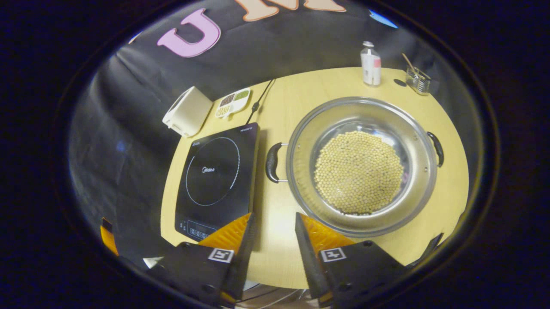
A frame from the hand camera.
Can you tell how far the pale wooden tabletop at pixel (296,98) is from the camera, in millimetres? Tell me briefly.
403 mm, roughly.

What is the depth value of pixel (262,158), in millimetres? Tell me briefly.
About 349 mm from the camera.

How far are pixel (230,160) and the pale wooden tabletop at pixel (296,98) from each other, in millimetres? Tell me briefly.
It's about 298 mm.

Pick the nearer of pixel (368,165) and pixel (307,67). Tell me briefly.
Pixel (368,165) is nearer the lens.

Depth to pixel (302,240), please. In millimetres, please. Tell me briefly.
Pixel (302,240) sits about 95 mm away.

Straight-line distance, pixel (229,110) to pixel (262,158), in millimetres? Tell me briefly.
Just about 285 mm.

If you stretched a string from pixel (307,67) straight to pixel (312,107), how long would it be, in millimetres? Tell me briefly.
approx 264 mm

